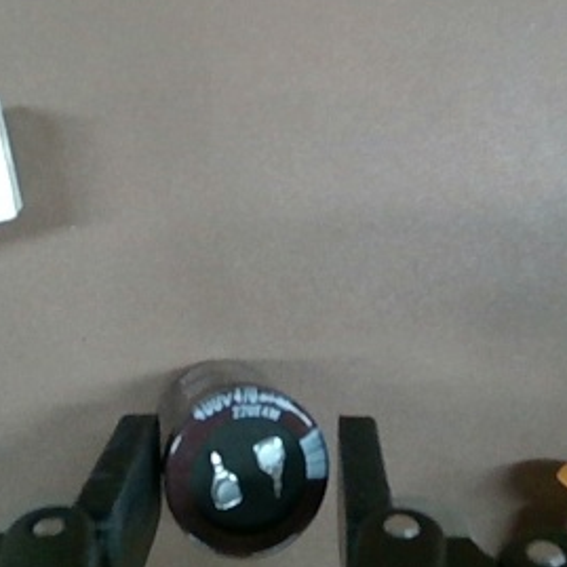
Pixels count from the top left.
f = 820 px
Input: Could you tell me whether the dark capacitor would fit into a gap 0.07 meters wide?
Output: Yes.
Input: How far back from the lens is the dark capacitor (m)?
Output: 0.140 meters.
